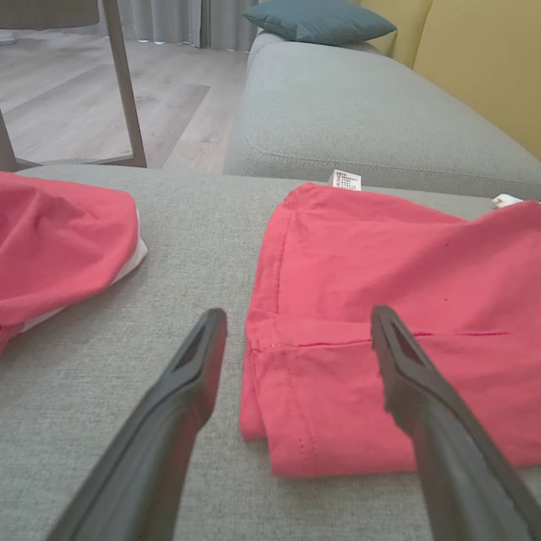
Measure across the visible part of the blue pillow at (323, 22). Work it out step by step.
Real span ≈ 57.3 cm
Edge pixels: (253, 22), (390, 22)
Apparent span = 390 − 253 = 137 px
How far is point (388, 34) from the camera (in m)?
1.63
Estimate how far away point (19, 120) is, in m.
1.40
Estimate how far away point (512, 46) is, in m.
0.82
